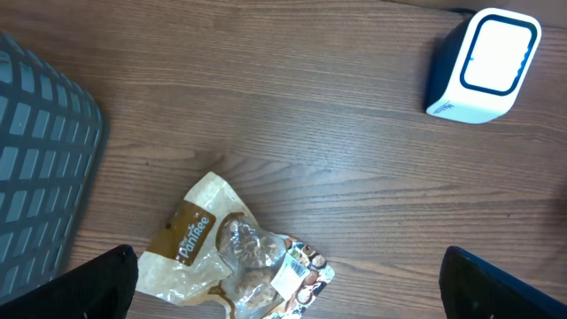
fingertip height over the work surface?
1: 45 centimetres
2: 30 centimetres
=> 2
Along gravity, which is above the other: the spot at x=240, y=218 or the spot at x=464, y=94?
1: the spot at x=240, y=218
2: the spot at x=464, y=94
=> 2
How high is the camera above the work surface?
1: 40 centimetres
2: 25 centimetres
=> 1
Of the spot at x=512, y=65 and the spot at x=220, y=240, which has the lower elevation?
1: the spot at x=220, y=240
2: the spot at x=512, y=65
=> 1
